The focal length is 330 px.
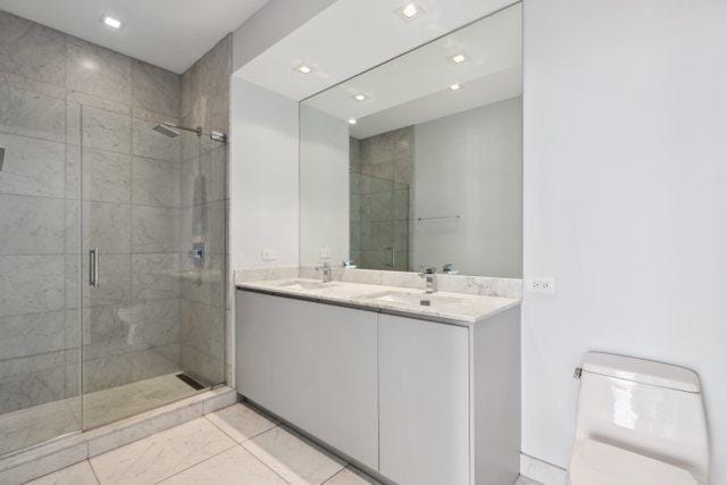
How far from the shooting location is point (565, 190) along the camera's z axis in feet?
5.12

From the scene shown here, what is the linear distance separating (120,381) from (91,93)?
2255mm

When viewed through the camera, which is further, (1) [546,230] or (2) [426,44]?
(2) [426,44]

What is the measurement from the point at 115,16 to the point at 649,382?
3.64 meters

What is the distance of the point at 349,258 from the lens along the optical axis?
105 inches

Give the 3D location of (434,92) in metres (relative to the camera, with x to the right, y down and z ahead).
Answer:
(0.46, -0.97, 2.17)

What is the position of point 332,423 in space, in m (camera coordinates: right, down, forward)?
(-0.17, 0.96, 1.79)

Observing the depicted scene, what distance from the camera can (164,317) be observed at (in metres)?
2.72

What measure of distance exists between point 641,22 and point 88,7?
10.4 feet

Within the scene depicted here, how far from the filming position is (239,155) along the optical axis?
253 centimetres

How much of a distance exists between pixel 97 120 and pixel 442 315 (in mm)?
2913

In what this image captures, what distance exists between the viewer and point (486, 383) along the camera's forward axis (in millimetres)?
1368

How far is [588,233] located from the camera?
1.50 m

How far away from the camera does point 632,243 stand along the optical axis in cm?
140

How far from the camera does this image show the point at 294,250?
113 inches

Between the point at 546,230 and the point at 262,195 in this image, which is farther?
the point at 262,195

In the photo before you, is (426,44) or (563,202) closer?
(563,202)

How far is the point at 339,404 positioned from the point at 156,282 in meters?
1.86

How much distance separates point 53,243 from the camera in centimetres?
242

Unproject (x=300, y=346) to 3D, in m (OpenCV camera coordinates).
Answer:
(-0.37, 0.62, 1.98)

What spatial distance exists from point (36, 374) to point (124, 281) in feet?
2.72

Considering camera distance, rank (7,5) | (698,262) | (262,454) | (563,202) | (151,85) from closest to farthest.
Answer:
(698,262) < (563,202) < (262,454) < (7,5) < (151,85)

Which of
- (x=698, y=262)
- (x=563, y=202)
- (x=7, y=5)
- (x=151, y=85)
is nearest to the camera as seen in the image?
(x=698, y=262)
